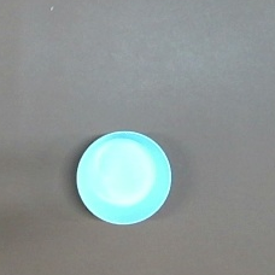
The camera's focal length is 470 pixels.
object width the blue bowl at (124, 176) ... 122 millimeters.
